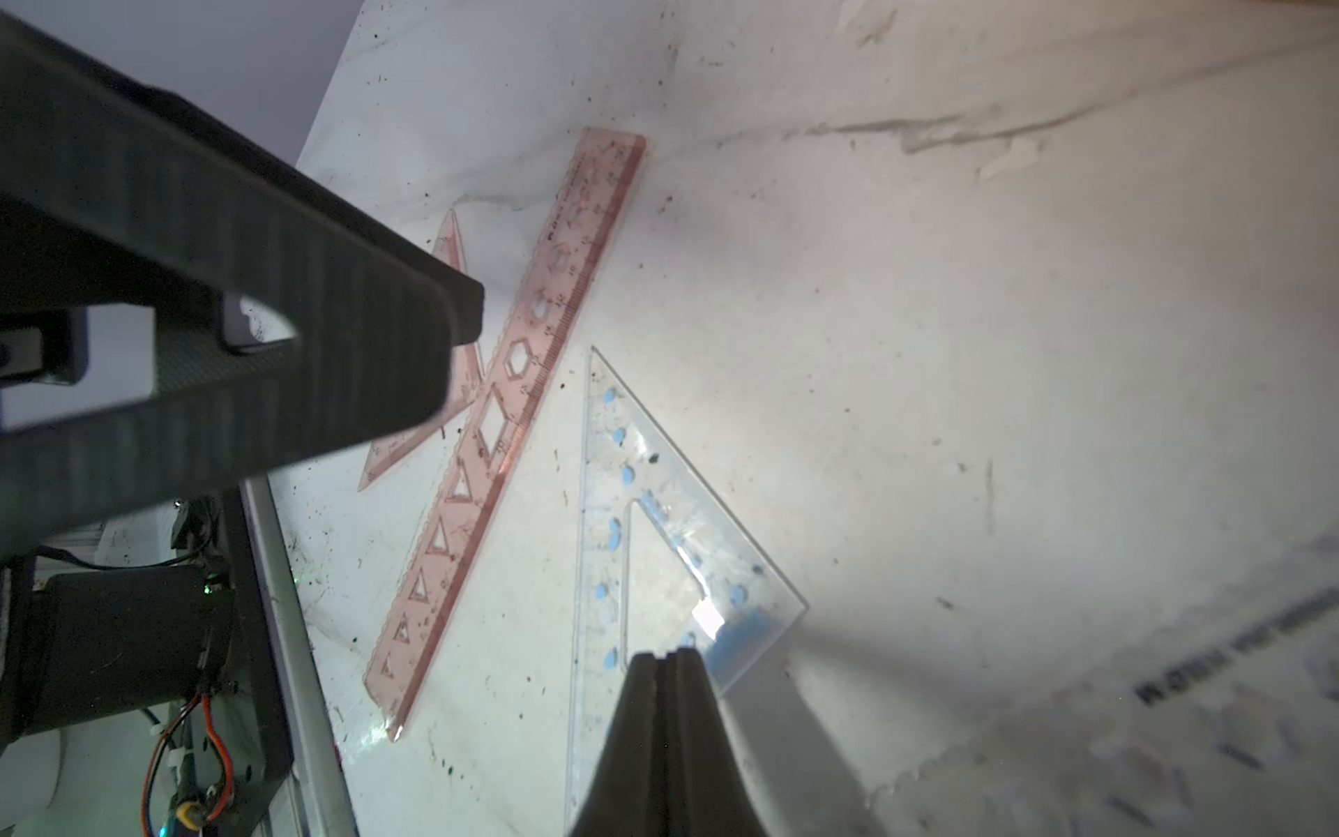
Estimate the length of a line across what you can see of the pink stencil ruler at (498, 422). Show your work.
Actual size ≈ 20.8 cm
Edge pixels: (382, 708), (617, 131)
Size in pixels = √((617 − 382)² + (708 − 131)²) = 623 px
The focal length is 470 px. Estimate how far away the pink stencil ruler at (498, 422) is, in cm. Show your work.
Depth = focal length × actual size ÷ size in pixels = 470 × 20.8 ÷ 623 = 15.7 cm
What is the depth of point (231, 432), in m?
0.050
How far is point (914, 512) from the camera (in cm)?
9.1
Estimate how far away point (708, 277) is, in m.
0.126
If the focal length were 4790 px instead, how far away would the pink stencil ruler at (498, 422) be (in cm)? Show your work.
Depth = focal length × actual size ÷ size in pixels = 4790 × 20.8 ÷ 623 = 159.9 cm
